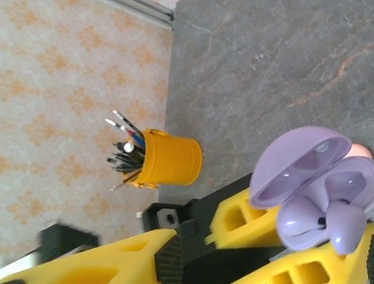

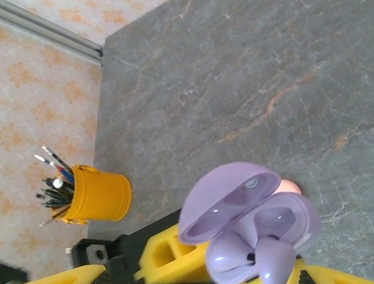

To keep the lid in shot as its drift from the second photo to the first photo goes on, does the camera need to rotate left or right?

Right

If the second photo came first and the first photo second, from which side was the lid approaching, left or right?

Left

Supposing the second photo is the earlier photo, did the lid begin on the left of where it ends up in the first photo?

Yes

